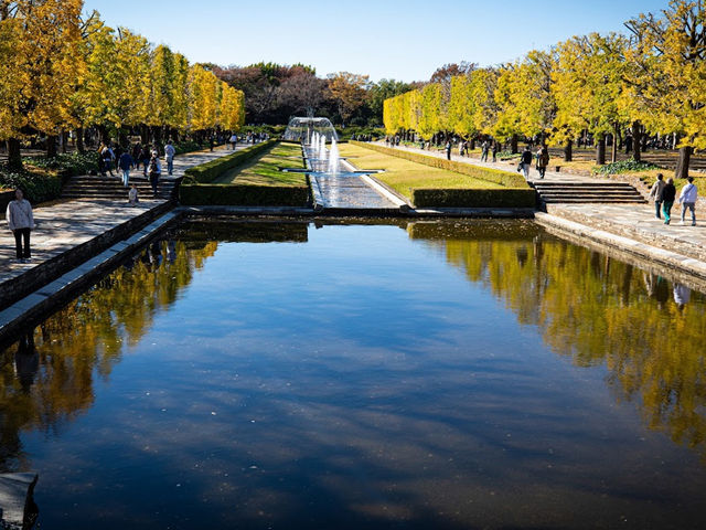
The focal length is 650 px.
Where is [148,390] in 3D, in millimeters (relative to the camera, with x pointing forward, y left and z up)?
(9016, 2858, -1749)

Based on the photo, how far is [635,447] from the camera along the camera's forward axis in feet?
24.7

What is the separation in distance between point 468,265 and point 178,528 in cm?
1301

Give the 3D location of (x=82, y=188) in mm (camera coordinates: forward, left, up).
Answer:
(28922, 12134, 3435)

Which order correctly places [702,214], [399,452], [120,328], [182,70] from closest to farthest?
1. [399,452]
2. [120,328]
3. [702,214]
4. [182,70]

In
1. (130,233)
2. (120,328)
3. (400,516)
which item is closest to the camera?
(400,516)

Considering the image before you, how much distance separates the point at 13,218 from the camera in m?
14.3

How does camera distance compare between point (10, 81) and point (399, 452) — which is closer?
point (399, 452)

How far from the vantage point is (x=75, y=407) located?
845 cm

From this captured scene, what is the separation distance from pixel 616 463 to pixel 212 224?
65.5 ft

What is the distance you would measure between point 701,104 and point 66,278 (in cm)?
2799

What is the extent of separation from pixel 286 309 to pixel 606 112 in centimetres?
3235

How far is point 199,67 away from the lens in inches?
2552

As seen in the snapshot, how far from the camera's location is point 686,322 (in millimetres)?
12633

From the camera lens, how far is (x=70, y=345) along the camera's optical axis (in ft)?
35.8

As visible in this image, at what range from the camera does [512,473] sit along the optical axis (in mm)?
6934

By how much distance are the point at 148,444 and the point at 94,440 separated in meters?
0.66

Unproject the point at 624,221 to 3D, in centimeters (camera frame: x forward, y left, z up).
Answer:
(2336, -984, 158)

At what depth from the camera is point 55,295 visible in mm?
13539

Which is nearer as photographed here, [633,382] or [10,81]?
[633,382]

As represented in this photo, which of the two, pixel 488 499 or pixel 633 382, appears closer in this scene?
pixel 488 499

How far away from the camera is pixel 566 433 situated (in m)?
7.90

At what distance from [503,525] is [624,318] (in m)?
8.00
